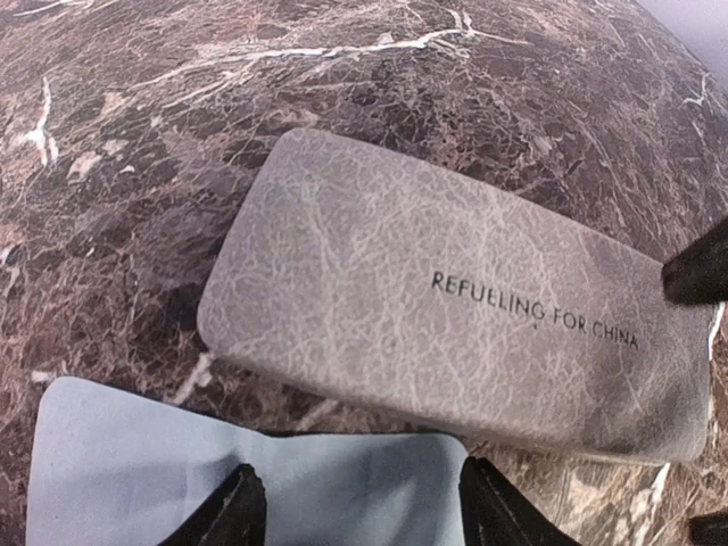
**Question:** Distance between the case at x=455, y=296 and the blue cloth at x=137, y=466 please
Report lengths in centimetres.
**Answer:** Estimated: 10.0 centimetres.

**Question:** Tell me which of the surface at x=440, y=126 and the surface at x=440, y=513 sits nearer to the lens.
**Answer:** That's the surface at x=440, y=513.

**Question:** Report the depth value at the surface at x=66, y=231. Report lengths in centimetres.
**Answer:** 11.5 centimetres, roughly.

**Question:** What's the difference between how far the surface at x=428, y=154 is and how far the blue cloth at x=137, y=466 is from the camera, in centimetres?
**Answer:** 5.7 centimetres farther.

